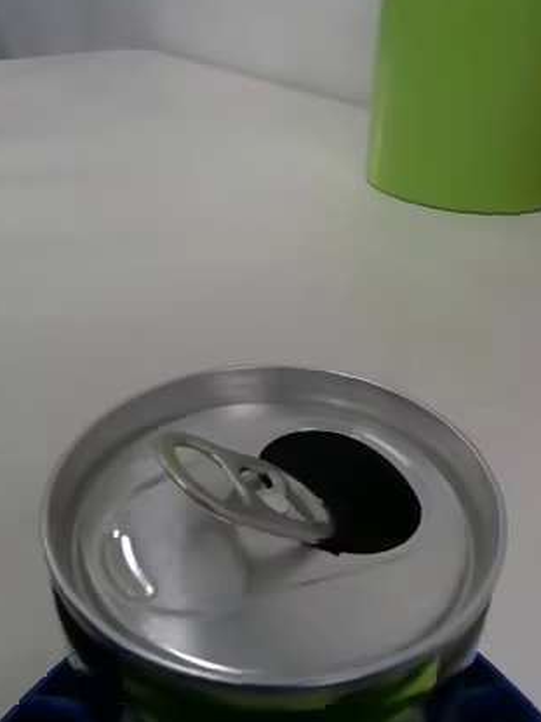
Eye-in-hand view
distance camera to point (x=512, y=108) ... 437 millimetres
3D dist point (x=305, y=296) to point (x=18, y=213) ... 212 millimetres
point (x=273, y=265) to point (x=512, y=108) dist ... 184 millimetres
depth order point (x=305, y=296) vs point (x=18, y=213) - farther ... point (x=18, y=213)
camera-to-point (x=273, y=265) distance ... 390 millimetres
